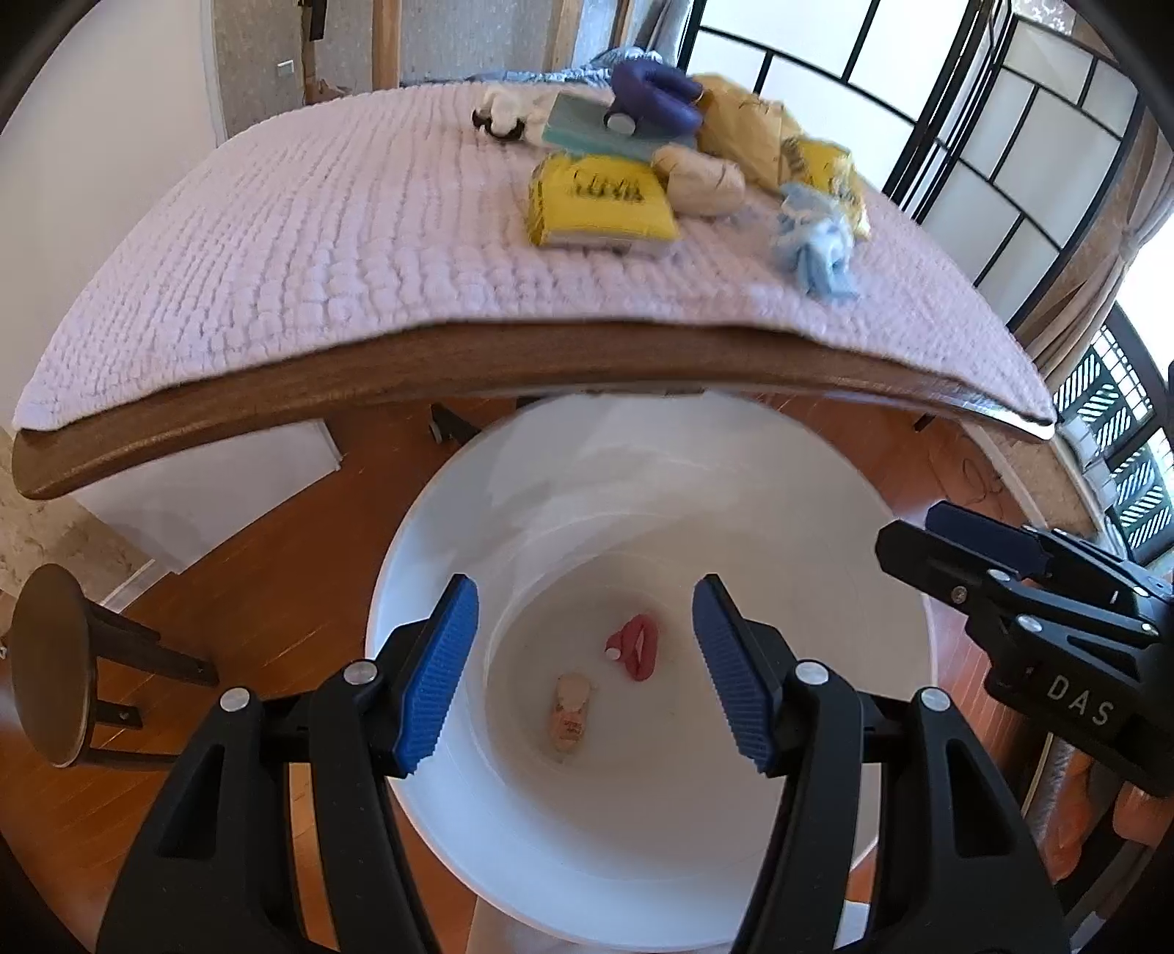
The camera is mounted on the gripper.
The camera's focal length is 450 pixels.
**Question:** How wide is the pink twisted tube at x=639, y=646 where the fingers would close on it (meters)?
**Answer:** 0.050

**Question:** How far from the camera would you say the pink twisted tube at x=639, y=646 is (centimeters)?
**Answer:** 39.2

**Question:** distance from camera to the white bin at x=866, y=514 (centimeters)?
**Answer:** 21.5

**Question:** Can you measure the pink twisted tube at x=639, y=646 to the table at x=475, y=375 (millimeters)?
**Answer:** 330

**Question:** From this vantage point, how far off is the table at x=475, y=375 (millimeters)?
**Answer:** 132

